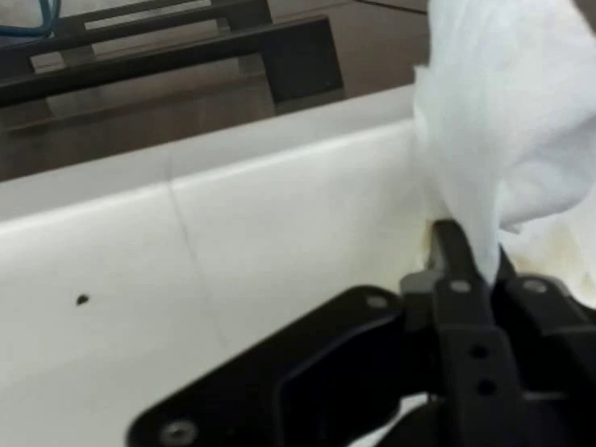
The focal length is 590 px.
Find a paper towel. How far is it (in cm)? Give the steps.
Position in the image: (517, 88)
Endpoints: (415, 141), (588, 24)
Apparent size = √((588 - 415)² + (141 - 24)²) = 209 px
Physical size ≈ 5.0 cm
Distance from the camera = focal length × physical size / apparent size = 590 × 5.0 / 209 = 14.1 cm
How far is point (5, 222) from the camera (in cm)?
15.7
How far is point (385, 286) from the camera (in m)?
0.195
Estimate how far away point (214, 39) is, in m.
0.265
